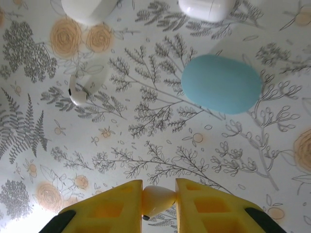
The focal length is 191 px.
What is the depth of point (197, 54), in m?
0.167
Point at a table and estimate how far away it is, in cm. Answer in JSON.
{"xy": [146, 136], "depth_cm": 19.0}
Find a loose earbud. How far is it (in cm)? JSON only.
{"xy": [78, 98], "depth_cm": 19.4}
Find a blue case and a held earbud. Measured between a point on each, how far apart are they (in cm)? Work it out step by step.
Blue case: pixel (222, 83), depth ≈ 13.9 cm
Held earbud: pixel (158, 201), depth ≈ 8.9 cm
Difference across the image ≈ 8.0 cm
Depth difference = 13.9 − 8.9 = 5.0 cm
Distance = √(difference across the image² + depth difference²) = √(8.0² + 5.0²) = 9.4 cm
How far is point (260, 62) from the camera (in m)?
0.154
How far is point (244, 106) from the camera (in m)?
0.138
